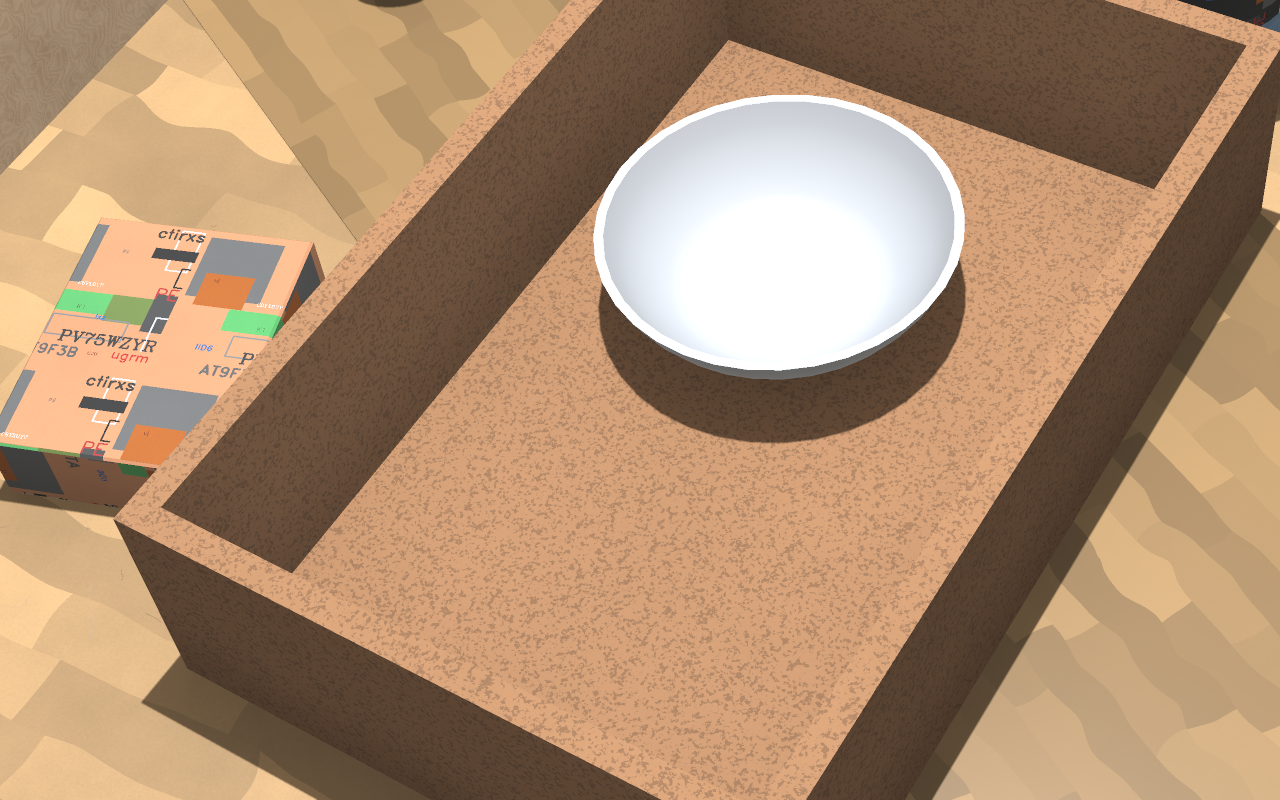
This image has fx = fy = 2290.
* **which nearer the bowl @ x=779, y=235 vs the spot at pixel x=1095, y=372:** The spot at pixel x=1095, y=372
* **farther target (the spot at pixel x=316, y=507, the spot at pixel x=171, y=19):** The spot at pixel x=171, y=19
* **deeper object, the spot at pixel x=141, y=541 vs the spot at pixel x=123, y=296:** The spot at pixel x=123, y=296
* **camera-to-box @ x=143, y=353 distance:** 0.70 m
